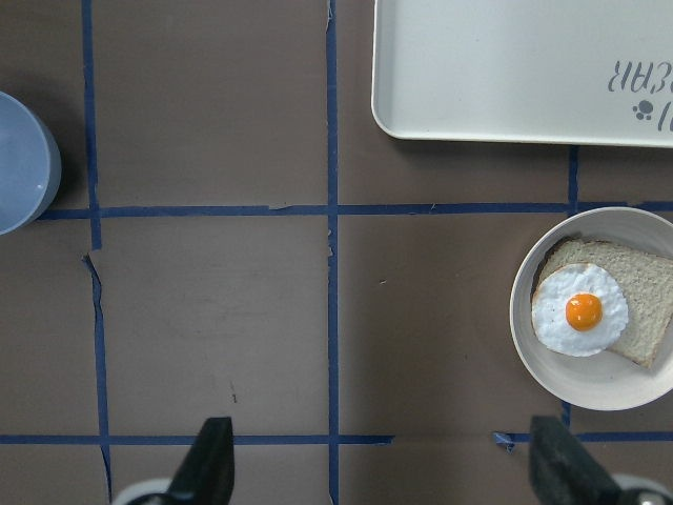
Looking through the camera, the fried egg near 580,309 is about 46.6 cm away.
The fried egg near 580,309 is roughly 9.1 cm across.
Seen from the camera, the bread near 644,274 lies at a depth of 47.8 cm.
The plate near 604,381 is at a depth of 49.9 cm.
